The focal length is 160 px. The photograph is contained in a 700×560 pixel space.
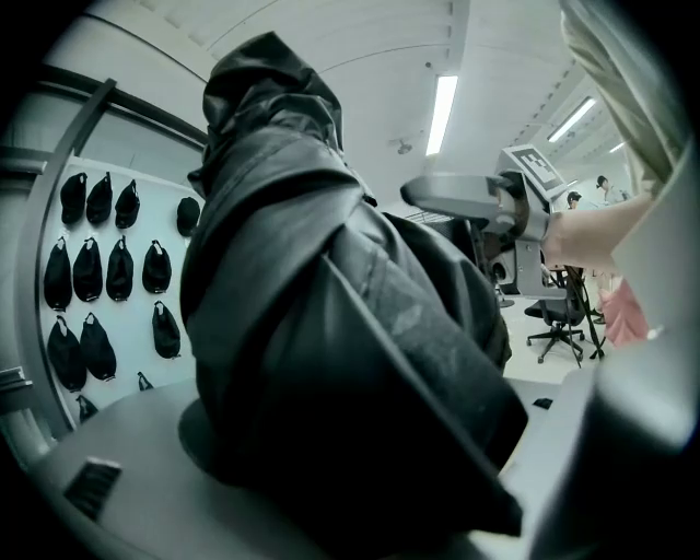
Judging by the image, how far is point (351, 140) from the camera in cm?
171.7

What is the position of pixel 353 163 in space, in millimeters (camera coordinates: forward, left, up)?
(2204, -94, 1773)

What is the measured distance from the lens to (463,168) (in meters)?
2.59

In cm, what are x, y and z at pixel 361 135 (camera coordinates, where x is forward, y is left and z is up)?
(165.0, -17.1, 179.5)

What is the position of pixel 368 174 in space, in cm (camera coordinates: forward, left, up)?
(255.4, -35.2, 182.3)

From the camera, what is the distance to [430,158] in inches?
87.99

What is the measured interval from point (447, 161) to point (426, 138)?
920 mm

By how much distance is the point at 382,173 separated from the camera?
101.26 inches

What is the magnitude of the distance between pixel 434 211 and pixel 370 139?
2.40 meters

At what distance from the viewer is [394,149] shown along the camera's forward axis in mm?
1983

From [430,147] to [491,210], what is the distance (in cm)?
239.7

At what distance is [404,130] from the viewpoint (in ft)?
5.33

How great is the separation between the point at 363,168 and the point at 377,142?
575 mm

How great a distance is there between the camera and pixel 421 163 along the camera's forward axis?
238.1 centimetres

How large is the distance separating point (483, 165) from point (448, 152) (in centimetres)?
126.3

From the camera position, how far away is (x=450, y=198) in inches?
4.23

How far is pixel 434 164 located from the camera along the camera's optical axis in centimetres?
243.0
